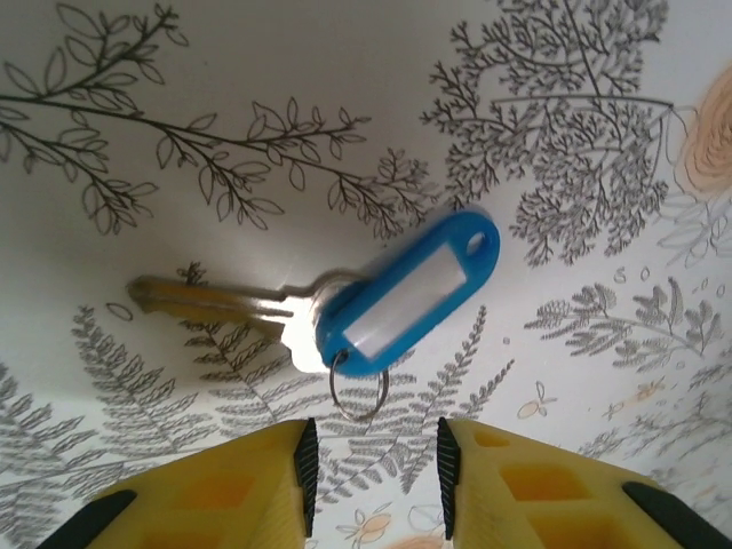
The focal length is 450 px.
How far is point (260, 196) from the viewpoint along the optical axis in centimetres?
7.9

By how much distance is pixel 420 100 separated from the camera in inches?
3.15

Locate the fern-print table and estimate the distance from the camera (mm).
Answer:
(572, 92), 91 mm

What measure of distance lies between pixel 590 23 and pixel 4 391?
0.424 feet

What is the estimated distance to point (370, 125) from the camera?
79 mm

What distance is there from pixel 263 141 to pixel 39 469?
0.276 feet

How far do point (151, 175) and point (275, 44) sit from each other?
28mm

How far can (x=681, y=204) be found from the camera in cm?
12.3

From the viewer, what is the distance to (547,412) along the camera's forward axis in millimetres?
159

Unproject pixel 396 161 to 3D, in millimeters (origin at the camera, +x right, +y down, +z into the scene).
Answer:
(5, -22, 85)

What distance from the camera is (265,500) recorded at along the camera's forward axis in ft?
0.201

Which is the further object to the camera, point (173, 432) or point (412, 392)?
point (412, 392)

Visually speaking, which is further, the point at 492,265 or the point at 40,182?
the point at 492,265

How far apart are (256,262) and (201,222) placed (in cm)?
1.3

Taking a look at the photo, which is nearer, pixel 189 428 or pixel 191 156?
pixel 191 156

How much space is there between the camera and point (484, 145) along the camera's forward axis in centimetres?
9.0

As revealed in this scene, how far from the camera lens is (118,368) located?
0.087 m

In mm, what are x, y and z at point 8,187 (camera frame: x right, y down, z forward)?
(-53, -13, 64)

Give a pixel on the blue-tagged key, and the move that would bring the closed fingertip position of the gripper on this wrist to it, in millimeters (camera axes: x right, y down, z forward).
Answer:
(389, 300), offset (2, -29, 5)
